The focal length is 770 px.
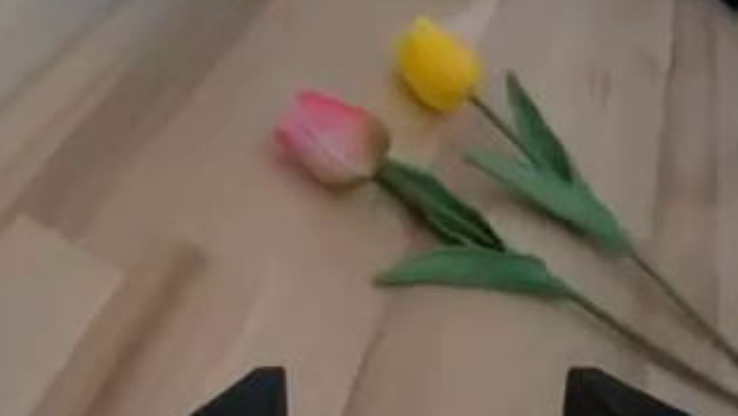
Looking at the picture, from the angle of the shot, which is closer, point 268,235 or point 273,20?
point 268,235

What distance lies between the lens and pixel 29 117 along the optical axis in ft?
0.941

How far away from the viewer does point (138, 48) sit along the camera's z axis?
1.087ft

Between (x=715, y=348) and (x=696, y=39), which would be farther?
(x=696, y=39)

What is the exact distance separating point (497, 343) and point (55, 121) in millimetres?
203

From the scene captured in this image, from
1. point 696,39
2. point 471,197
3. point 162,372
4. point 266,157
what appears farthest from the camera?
point 696,39

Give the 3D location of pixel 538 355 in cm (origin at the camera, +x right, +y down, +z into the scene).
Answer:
(7.7, 6.7, 34.4)

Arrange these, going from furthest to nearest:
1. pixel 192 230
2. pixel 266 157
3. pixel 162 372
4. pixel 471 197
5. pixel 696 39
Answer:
pixel 696 39 → pixel 471 197 → pixel 266 157 → pixel 192 230 → pixel 162 372

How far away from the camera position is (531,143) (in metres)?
0.430

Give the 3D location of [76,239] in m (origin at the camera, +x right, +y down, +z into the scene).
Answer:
(-0.103, 0.011, 0.268)

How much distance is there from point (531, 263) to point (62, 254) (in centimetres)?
21.3

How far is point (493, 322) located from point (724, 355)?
157 millimetres

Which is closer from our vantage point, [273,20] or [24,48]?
[24,48]

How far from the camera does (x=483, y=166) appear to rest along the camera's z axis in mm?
399

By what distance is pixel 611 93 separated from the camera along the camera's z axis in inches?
19.77

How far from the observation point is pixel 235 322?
27.9cm

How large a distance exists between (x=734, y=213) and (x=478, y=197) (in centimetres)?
21.4

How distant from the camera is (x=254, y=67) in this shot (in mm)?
358

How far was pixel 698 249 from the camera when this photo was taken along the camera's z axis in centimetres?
45.3

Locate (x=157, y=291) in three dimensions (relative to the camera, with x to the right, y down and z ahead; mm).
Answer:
(-76, 30, 271)

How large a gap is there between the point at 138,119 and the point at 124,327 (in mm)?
93

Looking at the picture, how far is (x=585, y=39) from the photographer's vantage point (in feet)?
1.725

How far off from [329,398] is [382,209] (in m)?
0.099
